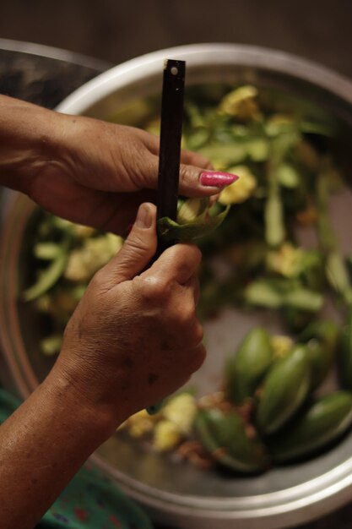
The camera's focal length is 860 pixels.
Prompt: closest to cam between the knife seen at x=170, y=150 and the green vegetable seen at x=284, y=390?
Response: the knife

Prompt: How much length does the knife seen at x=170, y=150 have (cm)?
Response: 22.6 cm

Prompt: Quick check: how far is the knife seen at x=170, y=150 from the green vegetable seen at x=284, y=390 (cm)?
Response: 29.6 cm

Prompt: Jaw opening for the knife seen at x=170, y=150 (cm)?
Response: 1.3 cm

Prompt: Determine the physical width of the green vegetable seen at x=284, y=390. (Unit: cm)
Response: 3.9 cm

